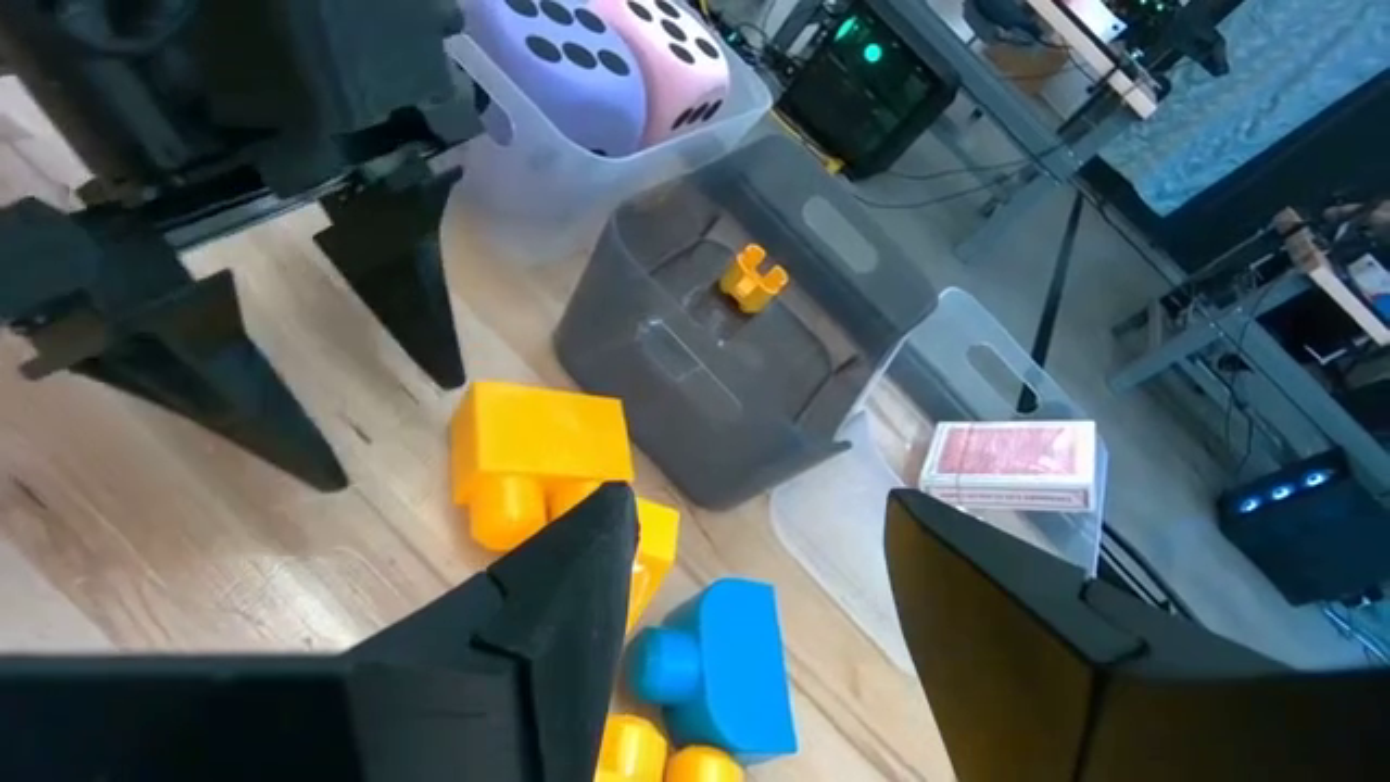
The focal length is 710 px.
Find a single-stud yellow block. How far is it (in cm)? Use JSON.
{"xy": [750, 283], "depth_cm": 42.2}
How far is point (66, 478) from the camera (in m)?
0.21
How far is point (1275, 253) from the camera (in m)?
2.96
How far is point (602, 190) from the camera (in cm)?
31.9
